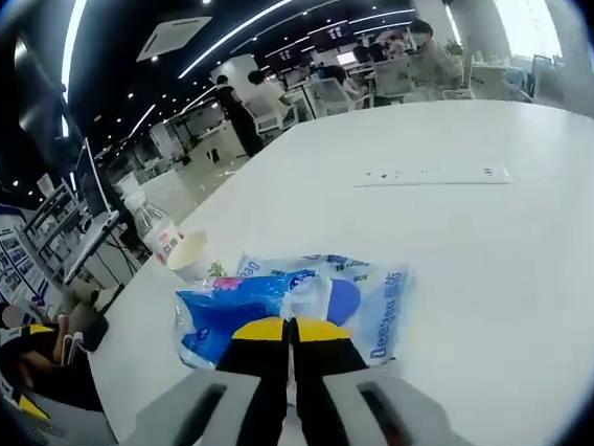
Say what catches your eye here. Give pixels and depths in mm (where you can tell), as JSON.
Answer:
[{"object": "blue tissue pack", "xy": [234, 308], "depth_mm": 144}, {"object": "clear blue-pad packet", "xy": [375, 299]}, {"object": "white worktop", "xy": [475, 237], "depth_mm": 196}]

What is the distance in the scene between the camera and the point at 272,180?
53.7 cm

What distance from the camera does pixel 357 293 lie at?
203 millimetres

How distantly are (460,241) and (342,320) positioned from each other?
16.3 cm

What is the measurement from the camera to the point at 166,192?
170.0cm

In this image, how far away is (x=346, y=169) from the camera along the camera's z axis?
438mm

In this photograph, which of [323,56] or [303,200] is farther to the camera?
[323,56]

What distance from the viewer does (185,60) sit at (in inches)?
136.54

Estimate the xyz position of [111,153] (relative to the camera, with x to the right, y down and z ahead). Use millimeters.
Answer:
(-4715, -1784, 3952)

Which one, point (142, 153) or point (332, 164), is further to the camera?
point (142, 153)

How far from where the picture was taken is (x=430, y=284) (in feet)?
0.610

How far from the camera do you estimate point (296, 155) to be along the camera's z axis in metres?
0.624

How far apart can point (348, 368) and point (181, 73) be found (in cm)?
596.6

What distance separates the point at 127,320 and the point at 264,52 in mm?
6003

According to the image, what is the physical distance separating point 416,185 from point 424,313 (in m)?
0.215

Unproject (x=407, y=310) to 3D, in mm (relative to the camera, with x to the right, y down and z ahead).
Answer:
(104, 82, 178)

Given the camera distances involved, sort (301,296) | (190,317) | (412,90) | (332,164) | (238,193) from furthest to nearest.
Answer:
(412,90) > (238,193) > (332,164) > (190,317) > (301,296)

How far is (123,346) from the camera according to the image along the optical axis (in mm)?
257
